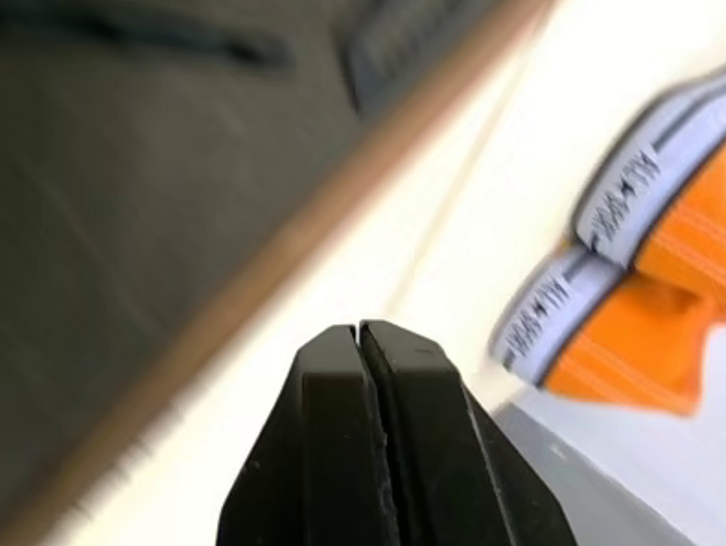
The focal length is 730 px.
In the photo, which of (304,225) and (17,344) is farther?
(304,225)

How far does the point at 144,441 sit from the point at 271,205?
0.063 metres

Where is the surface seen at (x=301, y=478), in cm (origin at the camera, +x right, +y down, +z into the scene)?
(-0.6, 1.9, 6.6)

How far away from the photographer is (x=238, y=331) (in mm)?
165

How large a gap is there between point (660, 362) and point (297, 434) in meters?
0.287

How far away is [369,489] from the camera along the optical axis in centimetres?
6.4

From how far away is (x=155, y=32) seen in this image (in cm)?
9.3

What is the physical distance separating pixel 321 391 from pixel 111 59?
0.167 ft

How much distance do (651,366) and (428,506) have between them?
287mm

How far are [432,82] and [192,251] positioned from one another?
6.9 centimetres

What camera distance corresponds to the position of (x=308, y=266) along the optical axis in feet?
0.566

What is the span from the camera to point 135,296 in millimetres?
126

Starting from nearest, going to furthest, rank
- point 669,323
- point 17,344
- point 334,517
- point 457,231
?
point 334,517
point 17,344
point 457,231
point 669,323

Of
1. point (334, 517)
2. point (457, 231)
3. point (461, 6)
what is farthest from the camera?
point (457, 231)

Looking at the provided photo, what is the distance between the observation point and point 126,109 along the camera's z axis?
0.318 ft

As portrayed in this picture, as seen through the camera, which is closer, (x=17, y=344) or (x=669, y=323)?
(x=17, y=344)

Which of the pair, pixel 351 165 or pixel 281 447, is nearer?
pixel 281 447

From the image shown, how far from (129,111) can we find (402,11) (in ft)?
0.204

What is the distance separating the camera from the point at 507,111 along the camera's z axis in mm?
210

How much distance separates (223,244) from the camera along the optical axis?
13.9 cm

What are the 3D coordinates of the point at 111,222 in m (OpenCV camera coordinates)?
(-0.039, -0.008, 0.108)

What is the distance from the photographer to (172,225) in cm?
12.2

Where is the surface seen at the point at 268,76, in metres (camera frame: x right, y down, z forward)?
(-0.015, -0.032, 0.117)
